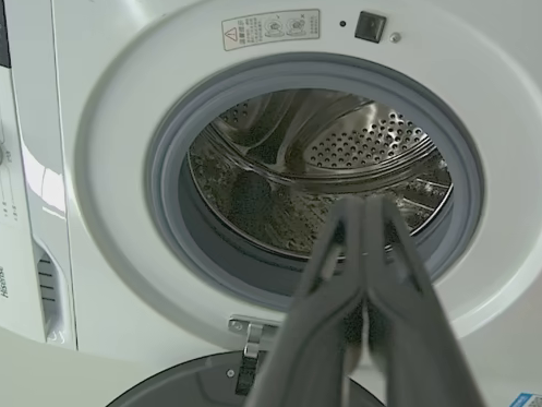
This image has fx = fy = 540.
the point at (490,48) observed depth: 41.5cm
the point at (191,265) observed depth: 64.0cm
the point at (158,163) observed depth: 54.1cm
the point at (230,283) observed depth: 65.4cm
the point at (148,147) observed depth: 53.4cm
the point at (38,139) observed depth: 52.8cm
